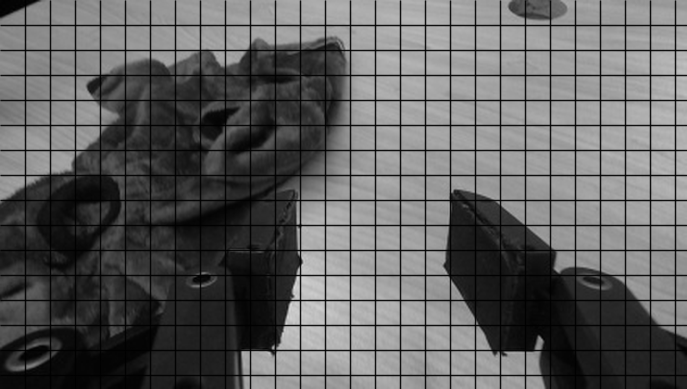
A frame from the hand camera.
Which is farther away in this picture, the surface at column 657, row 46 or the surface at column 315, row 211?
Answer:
surface at column 657, row 46
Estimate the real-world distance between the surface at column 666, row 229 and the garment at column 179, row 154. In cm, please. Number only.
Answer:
26.3
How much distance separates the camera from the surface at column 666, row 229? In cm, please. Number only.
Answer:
17.2
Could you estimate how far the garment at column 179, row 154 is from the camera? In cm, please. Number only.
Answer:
20.9
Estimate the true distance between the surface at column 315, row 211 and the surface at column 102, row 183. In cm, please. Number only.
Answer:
11.7
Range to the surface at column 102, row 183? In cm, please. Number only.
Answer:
19.2
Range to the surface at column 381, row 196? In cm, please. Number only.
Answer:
20.0
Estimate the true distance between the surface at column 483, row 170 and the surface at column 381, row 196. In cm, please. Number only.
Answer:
6.2
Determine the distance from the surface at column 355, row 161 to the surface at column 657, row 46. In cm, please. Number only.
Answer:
25.2
